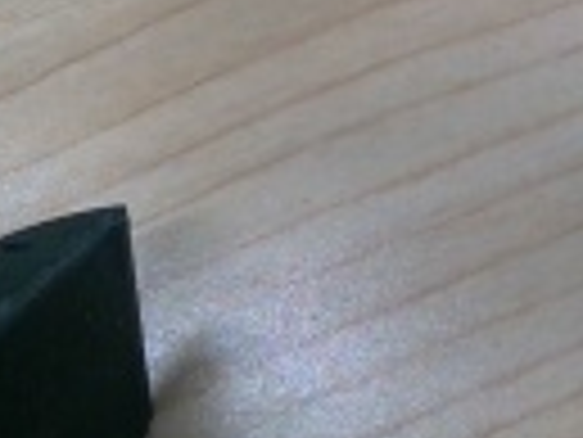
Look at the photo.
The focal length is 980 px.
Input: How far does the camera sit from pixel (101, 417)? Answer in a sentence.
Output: The z-distance from the camera to pixel (101, 417) is 8.5 centimetres.
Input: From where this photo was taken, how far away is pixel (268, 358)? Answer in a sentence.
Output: From the viewpoint of this photo, pixel (268, 358) is 10.9 centimetres away.
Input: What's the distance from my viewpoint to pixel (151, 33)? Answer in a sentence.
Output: In camera coordinates, pixel (151, 33) has a depth of 13.1 centimetres.
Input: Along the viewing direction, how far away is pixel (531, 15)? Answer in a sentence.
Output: Pixel (531, 15) has a depth from the camera of 12.4 centimetres.
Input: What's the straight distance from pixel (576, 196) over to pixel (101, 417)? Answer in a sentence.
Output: Pixel (576, 196) and pixel (101, 417) sit about 5.8 centimetres from each other.
